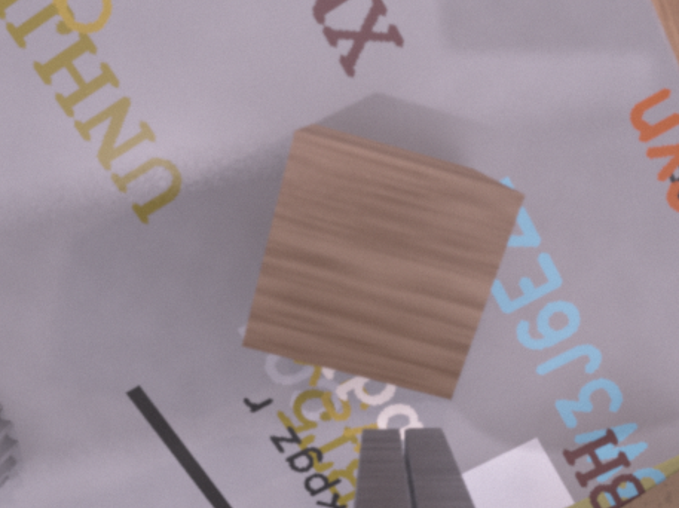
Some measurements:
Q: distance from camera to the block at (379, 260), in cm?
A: 8.9 centimeters
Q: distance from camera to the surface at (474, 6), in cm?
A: 11.5 centimeters
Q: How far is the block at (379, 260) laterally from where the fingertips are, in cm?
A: 0.6 centimeters to the left
